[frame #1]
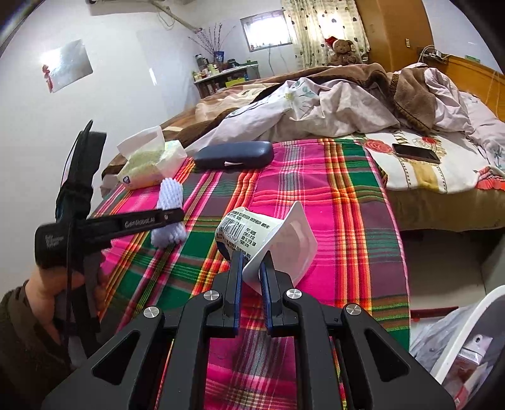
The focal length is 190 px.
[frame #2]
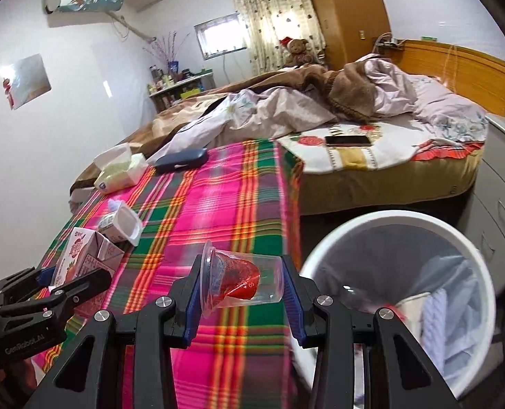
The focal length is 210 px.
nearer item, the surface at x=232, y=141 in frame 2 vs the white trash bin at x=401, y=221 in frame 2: white trash bin at x=401, y=221 in frame 2
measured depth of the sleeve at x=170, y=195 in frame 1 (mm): 241
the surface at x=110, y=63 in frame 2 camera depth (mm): 1430
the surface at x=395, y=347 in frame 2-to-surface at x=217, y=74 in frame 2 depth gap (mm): 2291
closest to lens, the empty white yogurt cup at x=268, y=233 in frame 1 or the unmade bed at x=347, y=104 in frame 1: empty white yogurt cup
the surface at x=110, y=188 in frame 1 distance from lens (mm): 659
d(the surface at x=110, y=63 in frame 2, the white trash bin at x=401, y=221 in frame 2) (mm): 2496
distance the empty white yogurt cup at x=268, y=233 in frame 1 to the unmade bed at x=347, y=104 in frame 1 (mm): 613
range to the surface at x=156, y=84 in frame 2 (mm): 2136
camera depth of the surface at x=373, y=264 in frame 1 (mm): 137
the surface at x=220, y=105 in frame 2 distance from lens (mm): 744
